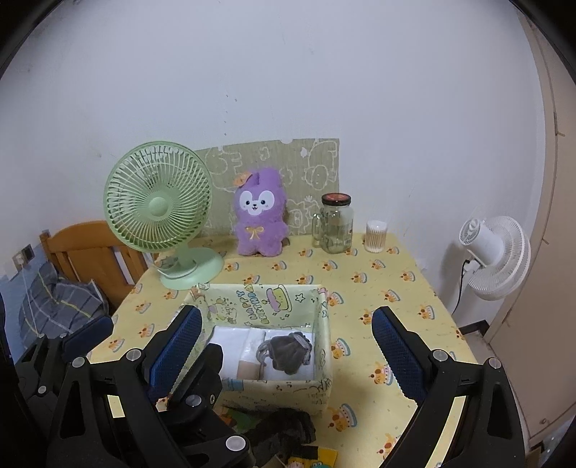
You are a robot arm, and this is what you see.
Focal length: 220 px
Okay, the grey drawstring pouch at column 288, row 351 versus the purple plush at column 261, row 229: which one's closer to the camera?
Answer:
The grey drawstring pouch.
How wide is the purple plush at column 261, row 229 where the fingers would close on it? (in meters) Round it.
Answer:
Approximately 0.12 meters.
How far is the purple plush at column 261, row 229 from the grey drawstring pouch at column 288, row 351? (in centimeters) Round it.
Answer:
Approximately 33 centimeters.
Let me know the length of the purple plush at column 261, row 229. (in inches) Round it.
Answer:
Approximately 9 inches.
